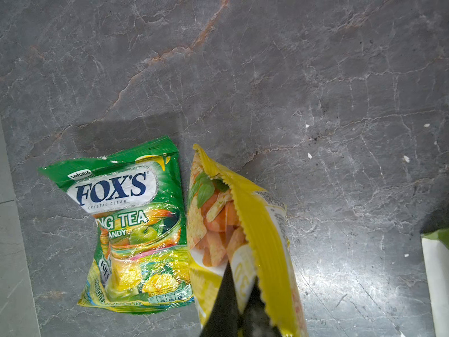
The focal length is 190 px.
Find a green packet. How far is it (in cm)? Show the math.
Pixel: (126, 188)
Opposite edges: (107, 156), (145, 313)
Span in pixels = sqrt((145 - 107)^2 + (313 - 156)^2) = 162 px
Actual span: about 14.9 cm
Depth = focal length * actual span / span in pixels = 190 * 14.9 / 162 = 17.5 cm
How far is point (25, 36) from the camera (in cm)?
23.0
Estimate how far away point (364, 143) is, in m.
0.15
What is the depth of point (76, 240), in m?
0.24
